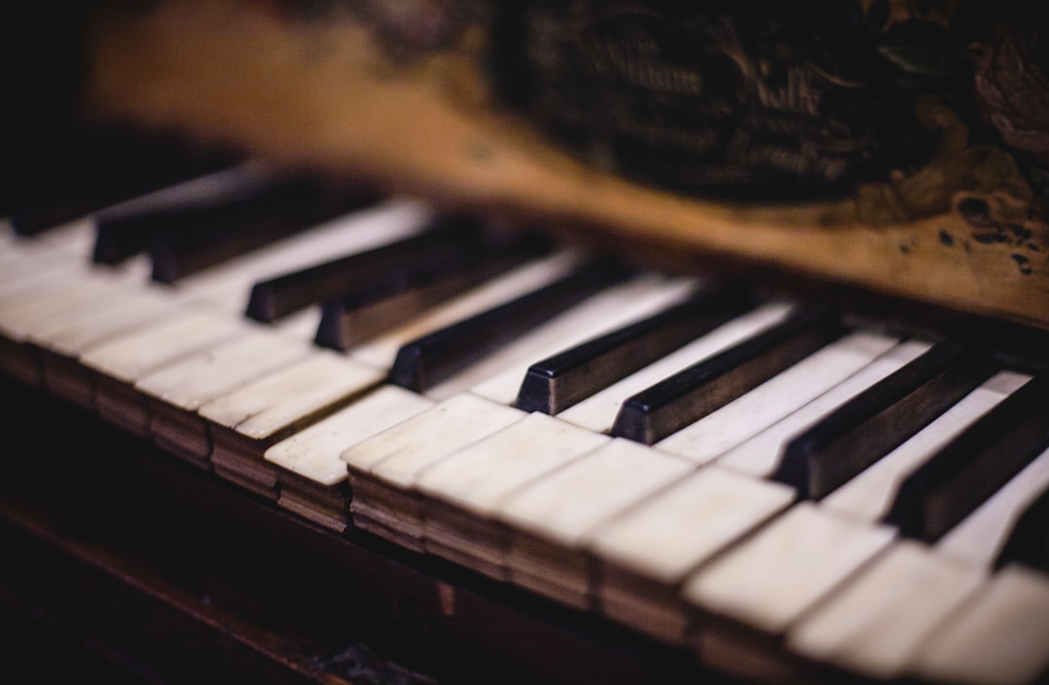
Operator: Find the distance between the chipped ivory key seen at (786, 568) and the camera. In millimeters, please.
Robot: 284 millimeters from the camera.
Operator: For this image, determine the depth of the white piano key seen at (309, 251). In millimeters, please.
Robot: I'd estimate 429 millimeters.
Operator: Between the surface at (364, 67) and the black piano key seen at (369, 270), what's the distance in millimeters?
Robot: Estimated: 71 millimeters.
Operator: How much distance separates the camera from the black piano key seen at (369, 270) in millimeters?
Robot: Estimated at 411 millimeters.
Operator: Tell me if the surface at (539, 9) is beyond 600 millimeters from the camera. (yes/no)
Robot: No.
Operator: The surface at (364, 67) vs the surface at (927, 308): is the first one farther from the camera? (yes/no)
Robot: Yes.
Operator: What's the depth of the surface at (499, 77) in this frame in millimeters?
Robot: Depth: 416 millimeters.
